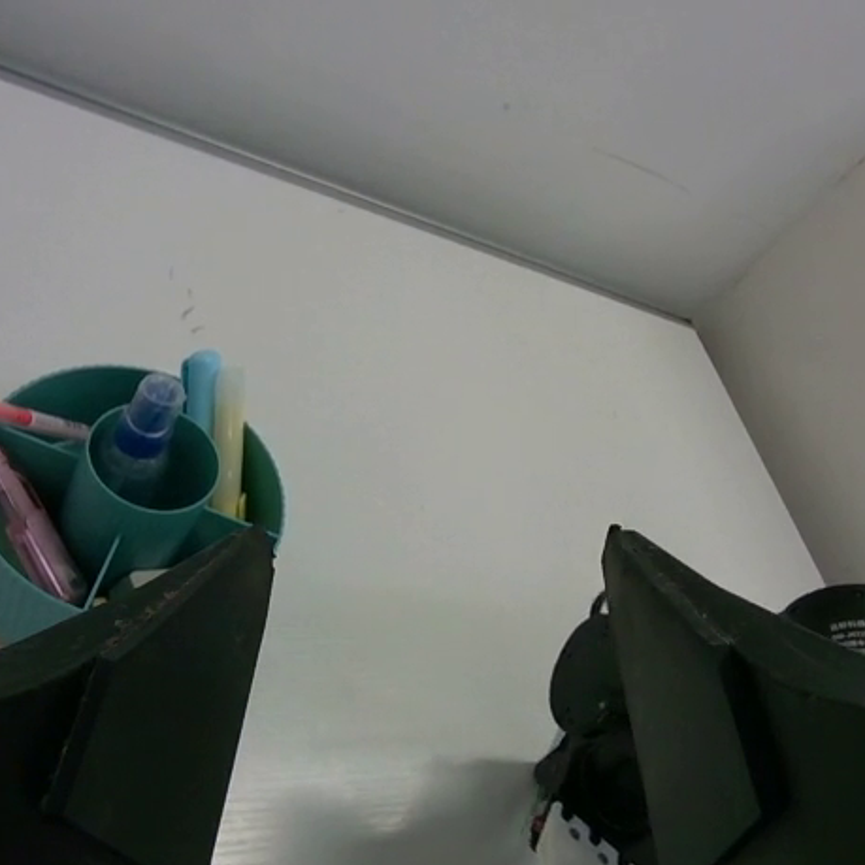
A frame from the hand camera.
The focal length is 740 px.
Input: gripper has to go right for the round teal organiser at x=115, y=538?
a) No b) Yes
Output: a
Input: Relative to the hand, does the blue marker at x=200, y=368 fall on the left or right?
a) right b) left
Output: b
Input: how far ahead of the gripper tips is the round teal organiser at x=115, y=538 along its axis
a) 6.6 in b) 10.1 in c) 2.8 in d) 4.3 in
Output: d
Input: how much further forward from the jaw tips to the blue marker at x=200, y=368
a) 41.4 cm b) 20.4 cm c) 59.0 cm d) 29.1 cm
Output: b
